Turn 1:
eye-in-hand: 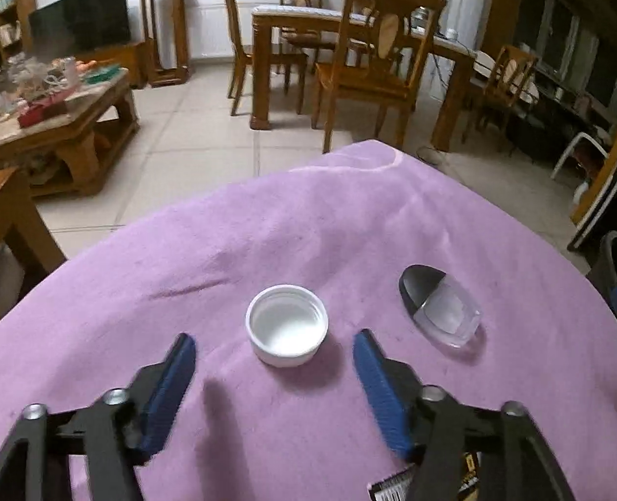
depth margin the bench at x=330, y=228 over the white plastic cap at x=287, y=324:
0.048 m
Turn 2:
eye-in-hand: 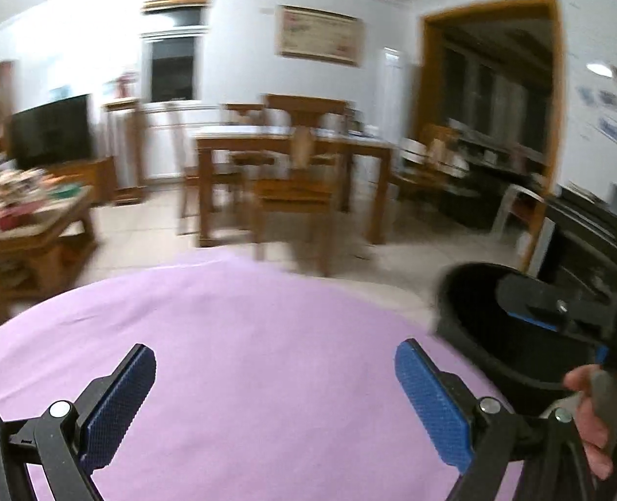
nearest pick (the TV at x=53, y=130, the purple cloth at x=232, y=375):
the purple cloth
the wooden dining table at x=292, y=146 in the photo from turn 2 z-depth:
1.445 m
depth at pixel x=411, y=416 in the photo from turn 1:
0.072 m
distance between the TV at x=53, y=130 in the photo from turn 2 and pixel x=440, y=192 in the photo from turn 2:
4.021 m
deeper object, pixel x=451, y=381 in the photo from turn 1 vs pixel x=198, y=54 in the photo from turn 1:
pixel x=198, y=54 in the photo from turn 1
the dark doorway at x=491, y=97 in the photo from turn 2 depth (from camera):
3.675 m
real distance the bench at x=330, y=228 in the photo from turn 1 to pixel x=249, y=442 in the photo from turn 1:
0.130 m
